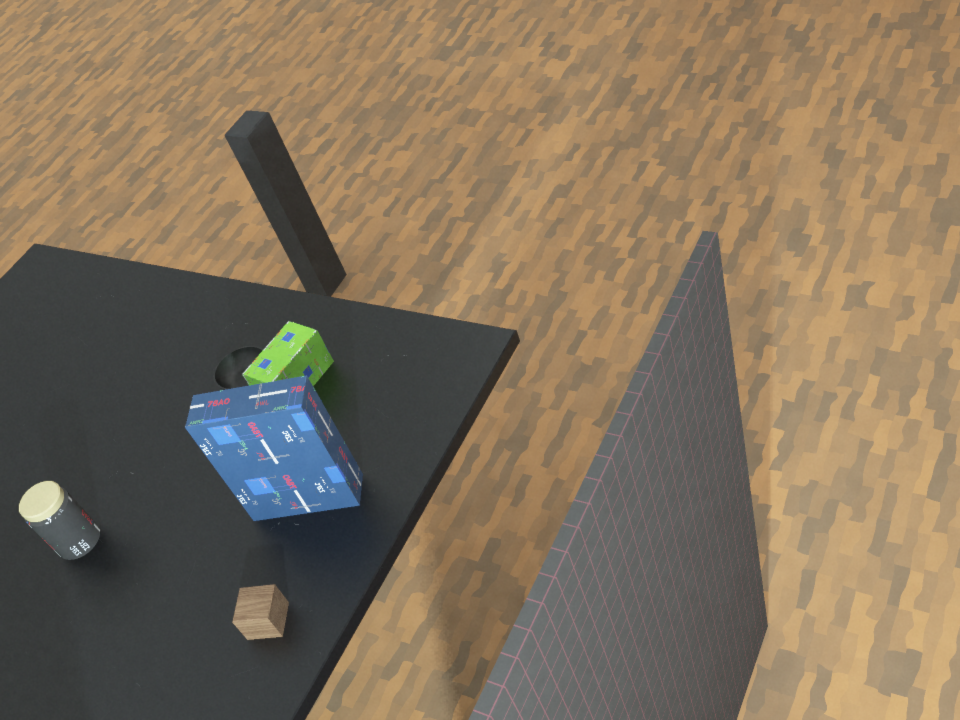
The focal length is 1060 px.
The bowl at (235, 367) — depth?
A: 3.04 meters B: 1.80 meters
B: 1.80 meters
the depth at pixel (678, 224)?
A: 6.14 meters B: 12.82 meters C: 2.94 meters D: 1.41 meters
C: 2.94 meters
I need to know if the jar at (59, 520) is closer than 3 meters to the camera.
A: No B: Yes
B: Yes
What distance is the box at (291, 357) from the camera at?
A: 1.14 meters B: 0.78 meters C: 1.67 meters D: 2.46 meters
C: 1.67 meters
